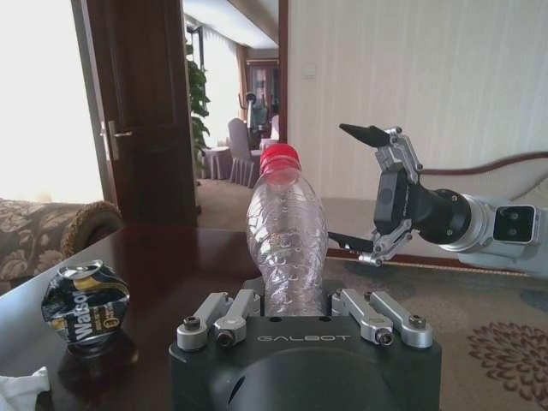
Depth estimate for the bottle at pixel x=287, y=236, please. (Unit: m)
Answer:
0.191 m.
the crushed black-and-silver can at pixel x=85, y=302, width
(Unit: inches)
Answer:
4.8 in.
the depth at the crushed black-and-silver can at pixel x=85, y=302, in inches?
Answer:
17.3 in.
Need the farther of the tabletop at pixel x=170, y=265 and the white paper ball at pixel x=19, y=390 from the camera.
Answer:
The tabletop.
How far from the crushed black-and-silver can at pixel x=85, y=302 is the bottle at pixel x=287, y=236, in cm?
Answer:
37.3 cm.
